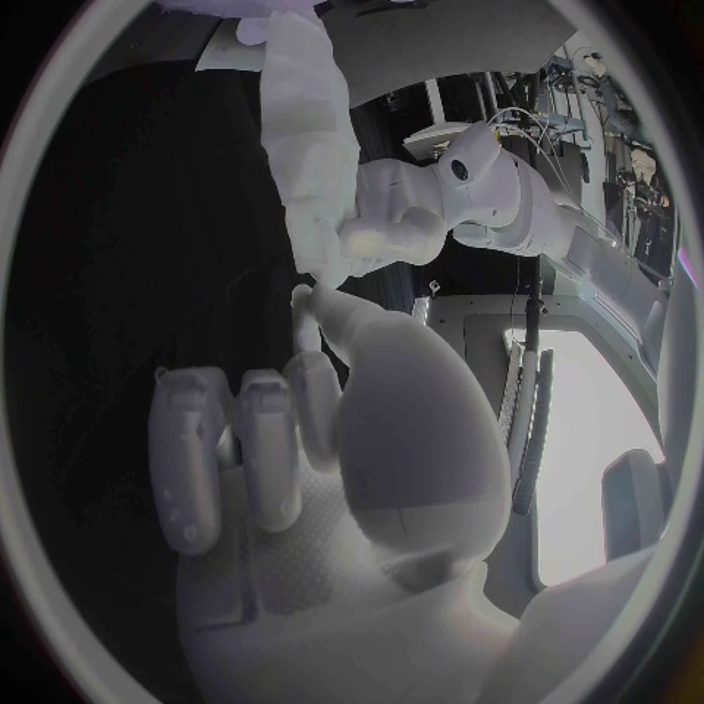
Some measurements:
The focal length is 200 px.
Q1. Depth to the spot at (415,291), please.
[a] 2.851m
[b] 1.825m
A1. [a]

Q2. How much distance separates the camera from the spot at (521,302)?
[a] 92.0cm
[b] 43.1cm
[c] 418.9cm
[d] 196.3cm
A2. [d]

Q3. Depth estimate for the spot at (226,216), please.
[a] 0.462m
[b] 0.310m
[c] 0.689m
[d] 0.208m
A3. [a]

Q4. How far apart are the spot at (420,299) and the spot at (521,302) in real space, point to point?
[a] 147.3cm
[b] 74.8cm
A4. [a]

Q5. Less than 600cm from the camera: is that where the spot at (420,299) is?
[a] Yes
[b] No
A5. [a]

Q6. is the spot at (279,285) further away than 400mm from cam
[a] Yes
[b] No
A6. [a]

